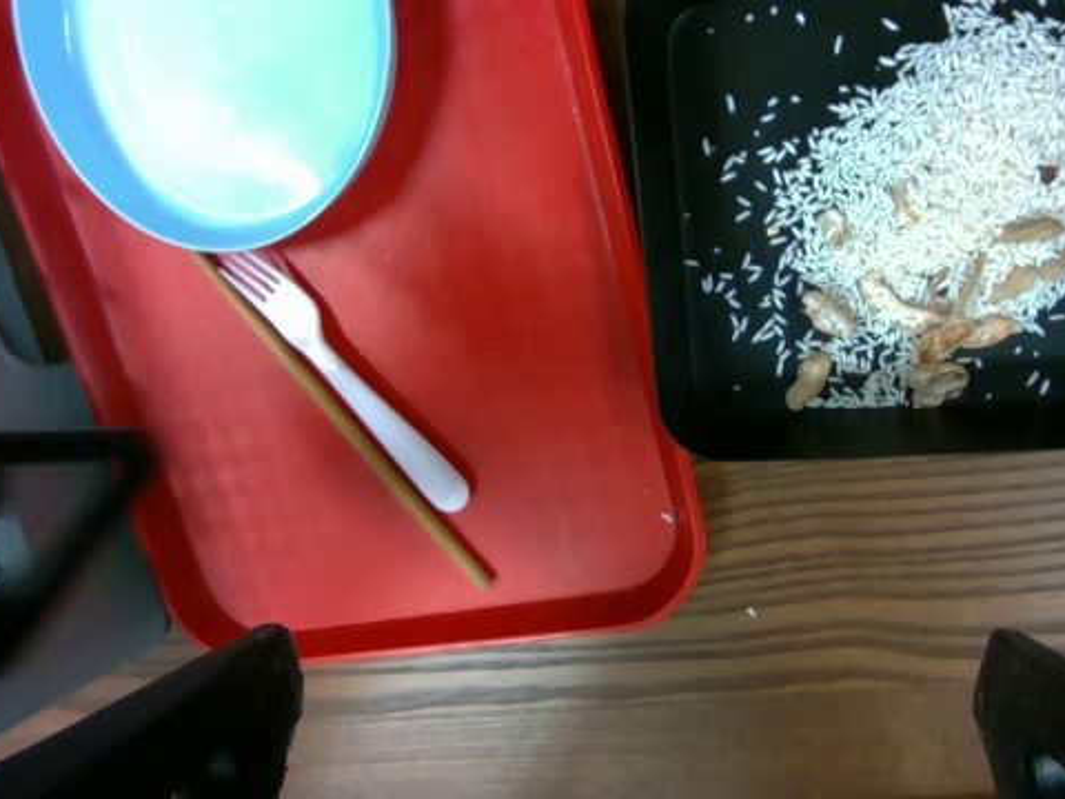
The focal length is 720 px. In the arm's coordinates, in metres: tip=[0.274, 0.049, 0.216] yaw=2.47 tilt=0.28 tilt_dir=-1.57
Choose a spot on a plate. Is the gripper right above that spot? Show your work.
Plate: at (211, 98)
Going straight down, the gripper lands at: (730, 373)
Gap right in the image ≈ -0.239 m
Gap up in the image ≈ 0.118 m
Image right, in the arm's axes = (cos(yaw), sin(yaw)) = (cos(2.47), sin(2.47)) = (-0.783, 0.622)
Image up, in the arm's axes = (-sin(yaw), cos(yaw)) = (-0.622, -0.783)
Move = gap right × image right + gap up × image up = -0.239 × (-0.783, 0.622) + 0.118 × (-0.622, -0.783) = (0.114, -0.241) m
New position = tip + move = (0.274, 0.049) + (0.114, -0.241) = (0.388, -0.192) m
Length of the move = √(0.114² + (-0.241)²) = 0.267 m
Lined up (within 0.02 m)? 0.267 ≥ 0.02, so no
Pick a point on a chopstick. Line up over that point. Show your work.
Chopstick: at (320, 396)
Going straight down, the gripper lands at: (730, 373)
Gap right in the image ≈ -0.197 m
Gap up in the image ≈ -0.020 m
Image right, in the arm's axes = (cos(yaw), sin(yaw)) = (cos(2.47), sin(2.47)) = (-0.783, 0.622)
Image up, in the arm's axes = (-sin(yaw), cos(yaw)) = (-0.622, -0.783)
Move = gap right × image right + gap up × image up = -0.197 × (-0.783, 0.622) + (-0.020) × (-0.622, -0.783) = (0.167, -0.107) m
New position = tip + move = (0.274, 0.049) + (0.167, -0.107) = (0.441, -0.058) m
Length of the move = √(0.167² + (-0.107)²) = 0.198 m
Lined up before moving (within 0.02 m)? 0.198 ≥ 0.02, so no
